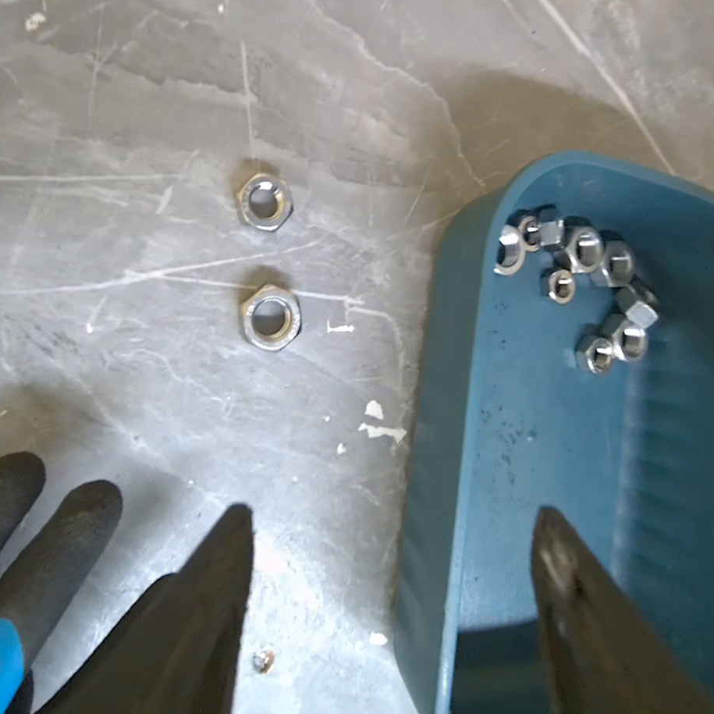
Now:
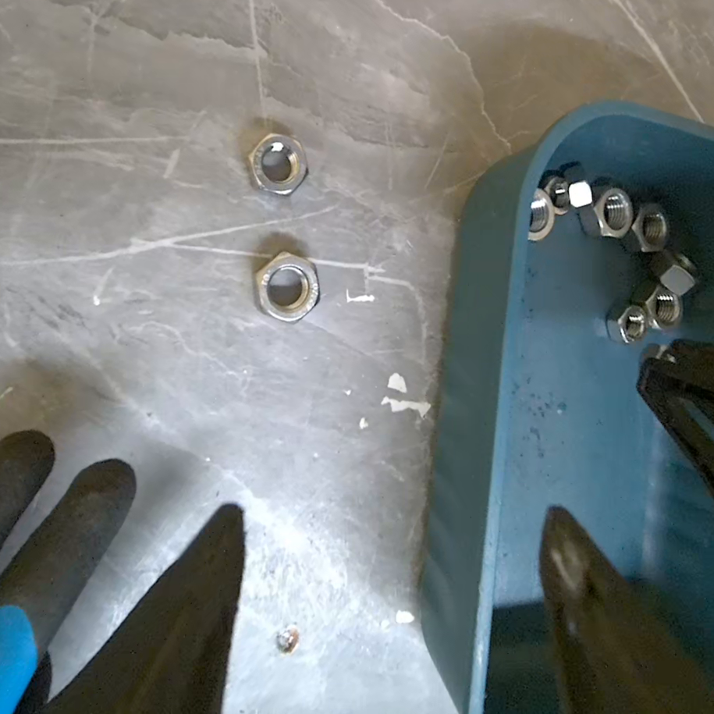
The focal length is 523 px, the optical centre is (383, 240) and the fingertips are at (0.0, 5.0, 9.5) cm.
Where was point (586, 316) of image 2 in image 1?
[556, 347]
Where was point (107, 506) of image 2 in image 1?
[94, 525]
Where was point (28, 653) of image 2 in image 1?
[15, 665]
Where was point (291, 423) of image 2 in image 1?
[272, 447]
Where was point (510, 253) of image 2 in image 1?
[479, 288]
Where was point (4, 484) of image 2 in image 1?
out of view
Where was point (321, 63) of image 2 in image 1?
[307, 108]
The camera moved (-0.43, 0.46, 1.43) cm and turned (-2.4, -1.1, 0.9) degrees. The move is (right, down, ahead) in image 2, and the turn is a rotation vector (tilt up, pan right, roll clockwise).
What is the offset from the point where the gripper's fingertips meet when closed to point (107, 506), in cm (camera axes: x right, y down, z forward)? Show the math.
Match in image 1: (94, 525)
Lens distortion: small
Without the rotation = (94, 525) rotated by (2.4, 1.1, -0.9) degrees = (117, 499)
Shift in x = 117 - 107 = 10 px
Pixels from centre = 117 - 383 = -266 px
Depth = (focal length × move right - pixels from centre × move ahead) / shift = (523 × (-0.43) - (-266) × 1.43) / 10 = (-224.89 - (-380.38)) / 10 = 155.49 / 10 = 15.5 cm
Right of the camera ≈ -8.2 cm
Down from the camera ≈ 7.4 cm
Offset = (right, down, depth) - fingertips = (-8.2, 7.4, 15.5) - (0.0, 5.0, 9.5) = (-8.2, 2.4, 6.0) cm
Between the fingers? no
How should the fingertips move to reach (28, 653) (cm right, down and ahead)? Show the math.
Match in image 1: (15, 665)
Lens distortion: small
Without the rotation = (15, 665) rotated by (2.4, 1.1, -0.9) degrees = (47, 630)
Shift in y = 630 - 653 = -23 px
Pixels from centre = 630 - 240 = 390 px
Depth = (focal length × move down - pixels from centre × move ahead) / shift = (523 × 0.46 - 390 × 1.43) / (-23) = (240.58 - 557.7) / (-23) = -317.12 / (-23) = 13.8 cm
Right of the camera ≈ -9.4 cm
Down from the camera ≈ 10.3 cm
Offset = (right, down, depth) - fingertips = (-9.4, 10.3, 13.8) - (0.0, 5.0, 9.5) = (-9.4, 5.3, 4.3) cm
Between the fingers? no
